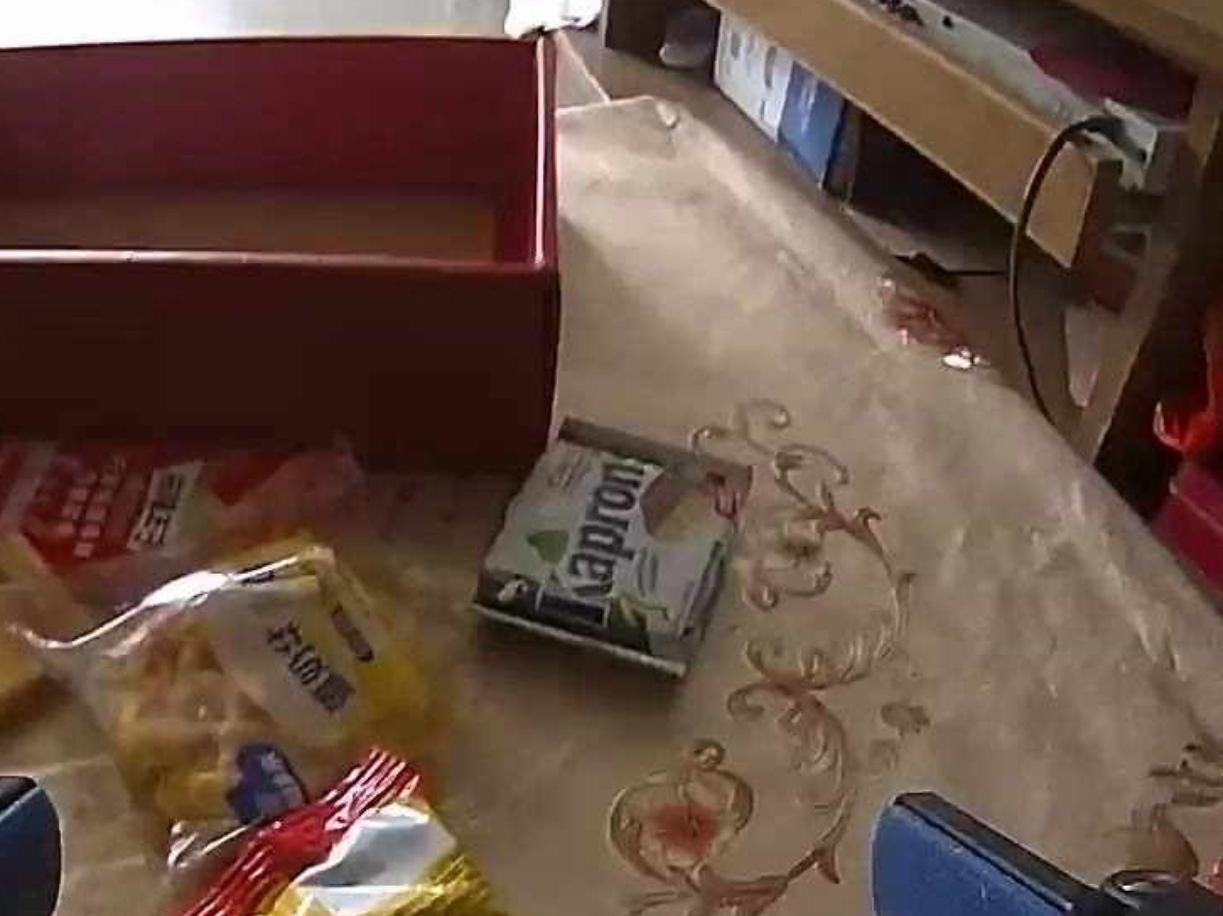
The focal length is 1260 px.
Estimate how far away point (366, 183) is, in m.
0.488
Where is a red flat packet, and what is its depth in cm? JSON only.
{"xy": [108, 511], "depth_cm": 33.7}
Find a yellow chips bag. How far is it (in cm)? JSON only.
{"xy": [258, 675], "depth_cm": 26.9}
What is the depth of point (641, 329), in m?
0.426
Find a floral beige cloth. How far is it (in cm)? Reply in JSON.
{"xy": [813, 773], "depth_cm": 28.8}
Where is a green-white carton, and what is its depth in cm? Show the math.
Location: (611, 544)
Edges: (505, 509), (724, 578)
Span in pixels = sqrt((724 - 505)**2 + (578 - 509)**2) = 230 px
Actual span ~ 6.0 cm
Depth = focal length * actual span / span in pixels = 1260 * 6.0 / 230 = 32.9 cm
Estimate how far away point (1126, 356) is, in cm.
56.2
